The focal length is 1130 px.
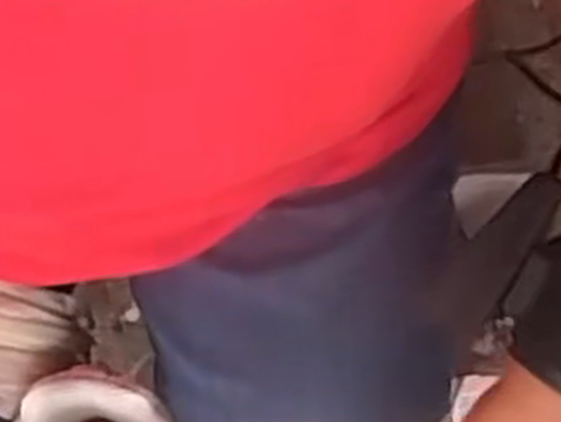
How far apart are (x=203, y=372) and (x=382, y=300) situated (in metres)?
0.083

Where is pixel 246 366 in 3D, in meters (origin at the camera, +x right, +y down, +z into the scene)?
(-0.015, 0.066, 0.485)

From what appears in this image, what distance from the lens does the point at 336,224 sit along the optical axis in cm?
48.8

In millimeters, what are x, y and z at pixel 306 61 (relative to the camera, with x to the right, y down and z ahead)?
(8, -44, 330)

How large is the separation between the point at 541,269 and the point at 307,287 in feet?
0.367

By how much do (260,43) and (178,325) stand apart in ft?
0.694

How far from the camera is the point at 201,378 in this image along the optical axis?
1.623ft

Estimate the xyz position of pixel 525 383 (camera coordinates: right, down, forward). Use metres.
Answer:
(0.081, 0.057, 0.389)

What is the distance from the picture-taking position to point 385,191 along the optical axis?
1.600 ft

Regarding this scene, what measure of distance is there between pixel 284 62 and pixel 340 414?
7.83 inches

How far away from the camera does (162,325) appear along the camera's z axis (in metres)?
0.516

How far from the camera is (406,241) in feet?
1.684

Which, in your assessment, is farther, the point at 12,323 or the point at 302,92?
the point at 12,323

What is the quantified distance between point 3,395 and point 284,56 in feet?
0.844

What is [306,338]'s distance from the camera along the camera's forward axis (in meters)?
0.484

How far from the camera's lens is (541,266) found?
41.0cm

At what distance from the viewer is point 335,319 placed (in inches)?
19.13

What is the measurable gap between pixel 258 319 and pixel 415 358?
0.073 m

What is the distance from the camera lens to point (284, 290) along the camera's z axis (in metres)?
0.486
